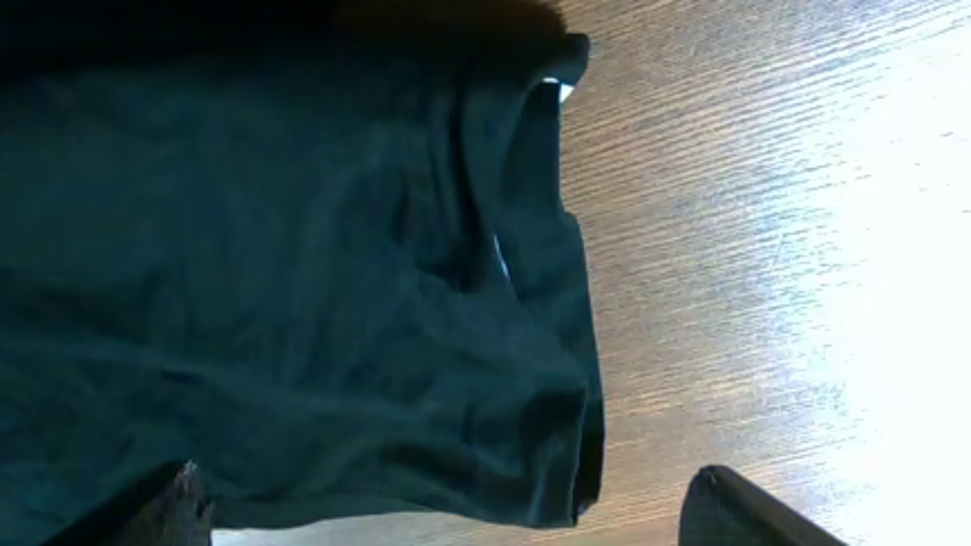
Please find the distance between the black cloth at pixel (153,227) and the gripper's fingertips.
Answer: ~182 mm.
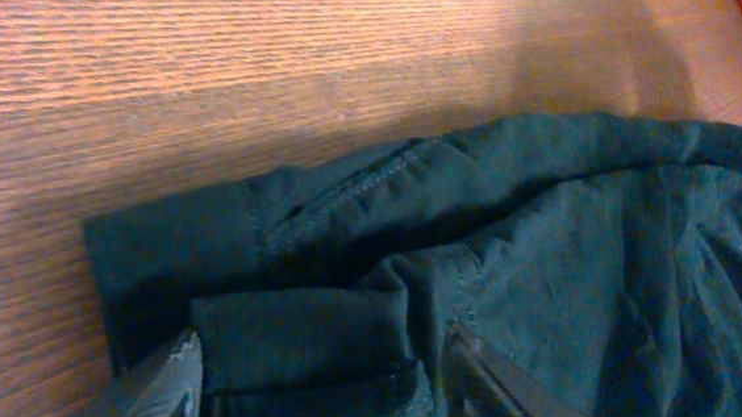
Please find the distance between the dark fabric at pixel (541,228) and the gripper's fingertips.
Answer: ~107 mm.
